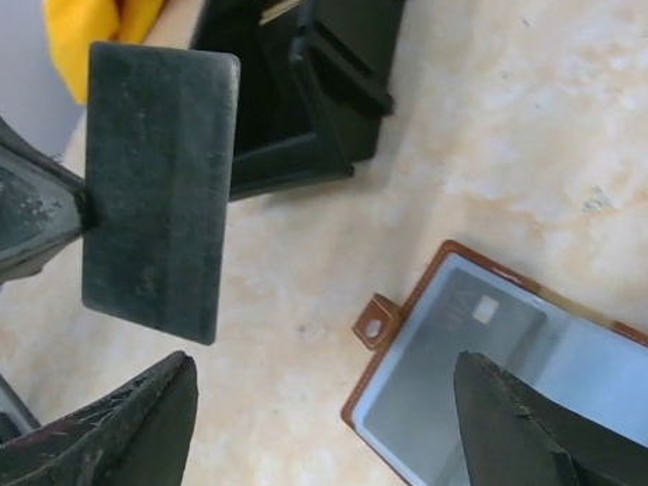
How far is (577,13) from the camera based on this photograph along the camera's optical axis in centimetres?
30.1

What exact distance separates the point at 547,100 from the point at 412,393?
6.08 inches

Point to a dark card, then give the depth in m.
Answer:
(158, 191), 0.186 m

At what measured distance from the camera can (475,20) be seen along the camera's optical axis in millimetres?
349

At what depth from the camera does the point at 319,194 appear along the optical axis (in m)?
0.383

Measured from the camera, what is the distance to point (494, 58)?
1.075 feet

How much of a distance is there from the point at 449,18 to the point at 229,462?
29.0 cm

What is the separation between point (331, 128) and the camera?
0.323m

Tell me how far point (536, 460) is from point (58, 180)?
17.1 centimetres

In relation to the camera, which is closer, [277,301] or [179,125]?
[179,125]

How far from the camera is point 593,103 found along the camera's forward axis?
27.5cm

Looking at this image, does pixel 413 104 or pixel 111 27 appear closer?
pixel 413 104

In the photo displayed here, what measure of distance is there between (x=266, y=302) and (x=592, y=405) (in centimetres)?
21.5

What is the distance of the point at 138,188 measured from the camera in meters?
0.189

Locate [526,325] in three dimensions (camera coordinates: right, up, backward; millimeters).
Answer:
(82, -33, -241)

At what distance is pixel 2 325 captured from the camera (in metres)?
0.675

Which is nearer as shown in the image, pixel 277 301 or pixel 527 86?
pixel 527 86

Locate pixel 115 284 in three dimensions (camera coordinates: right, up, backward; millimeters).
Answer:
(-67, -14, -197)
